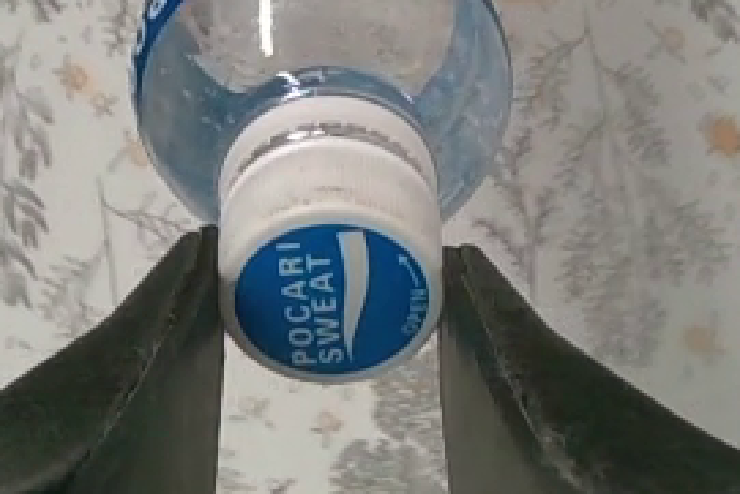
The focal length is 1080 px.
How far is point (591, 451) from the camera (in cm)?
7.7
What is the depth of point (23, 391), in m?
0.089
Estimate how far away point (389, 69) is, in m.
0.161
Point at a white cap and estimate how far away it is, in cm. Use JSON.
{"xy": [329, 252], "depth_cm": 13.1}
